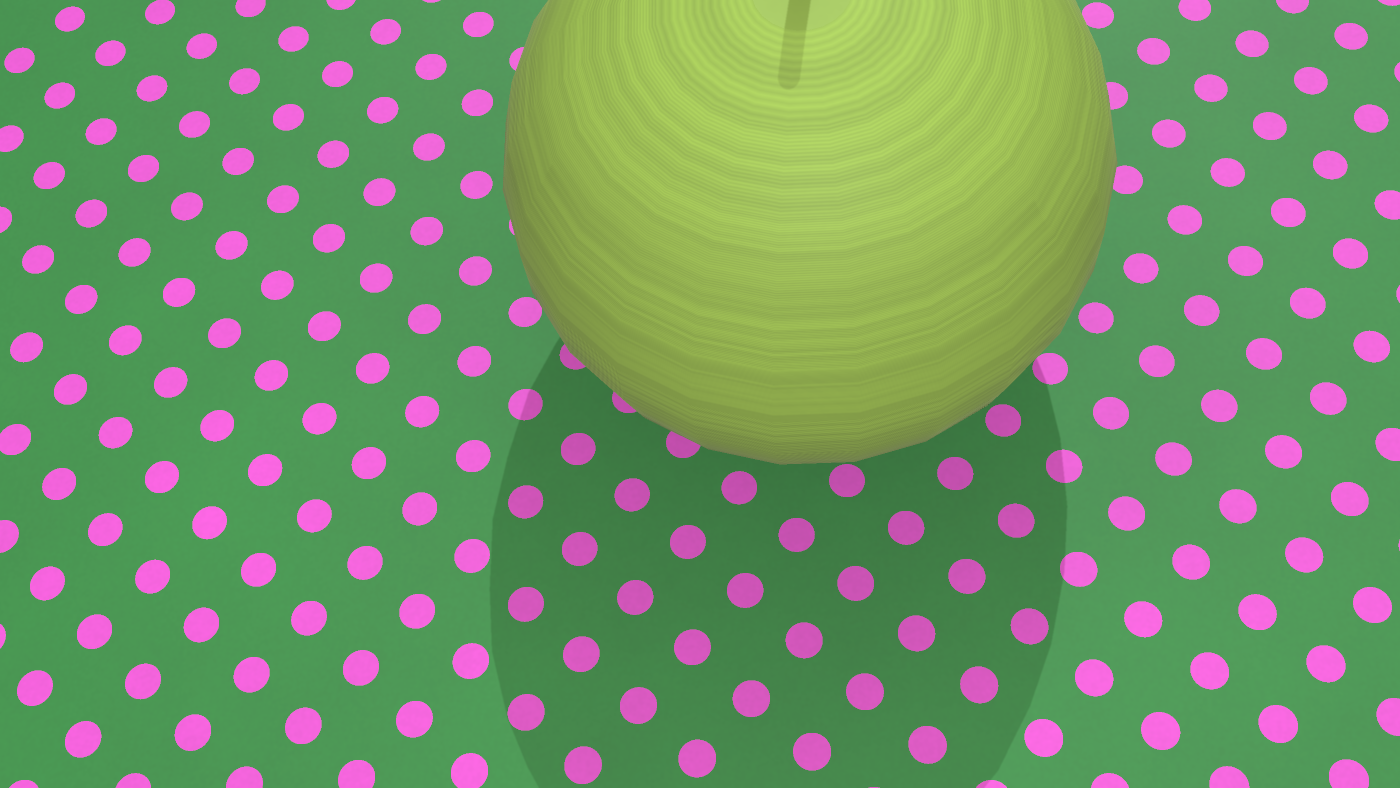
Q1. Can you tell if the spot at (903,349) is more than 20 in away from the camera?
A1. No

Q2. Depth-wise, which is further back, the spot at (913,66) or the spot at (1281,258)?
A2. The spot at (1281,258), it's more distant.

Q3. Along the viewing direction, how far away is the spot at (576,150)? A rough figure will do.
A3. Roughly 8 in.

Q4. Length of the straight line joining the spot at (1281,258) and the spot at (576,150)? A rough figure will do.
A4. Best guess: 5 in.

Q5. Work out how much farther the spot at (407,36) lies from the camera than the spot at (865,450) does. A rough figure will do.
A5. 3 in more distance.

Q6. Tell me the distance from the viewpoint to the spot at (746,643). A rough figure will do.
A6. The depth is 10 in.

